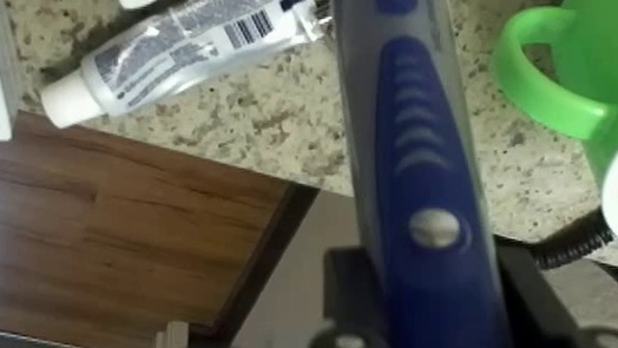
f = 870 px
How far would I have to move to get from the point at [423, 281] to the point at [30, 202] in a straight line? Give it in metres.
Around 1.61 m
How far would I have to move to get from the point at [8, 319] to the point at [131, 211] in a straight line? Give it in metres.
Around 0.48 m
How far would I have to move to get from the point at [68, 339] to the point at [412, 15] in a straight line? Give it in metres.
Around 1.94 m
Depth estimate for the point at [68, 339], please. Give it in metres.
Around 1.99 m
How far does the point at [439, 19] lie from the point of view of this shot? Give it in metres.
Around 0.20 m
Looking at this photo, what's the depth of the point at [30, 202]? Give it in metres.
Around 1.66 m
